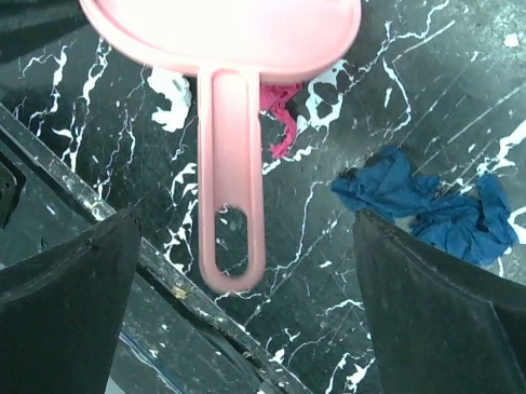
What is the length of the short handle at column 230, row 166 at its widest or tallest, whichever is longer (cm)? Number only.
7.7
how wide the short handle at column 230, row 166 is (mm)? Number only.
21
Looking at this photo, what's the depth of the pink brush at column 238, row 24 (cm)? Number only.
16.3
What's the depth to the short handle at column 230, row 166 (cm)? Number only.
14.4
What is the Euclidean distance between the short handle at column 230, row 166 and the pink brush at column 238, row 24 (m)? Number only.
0.058
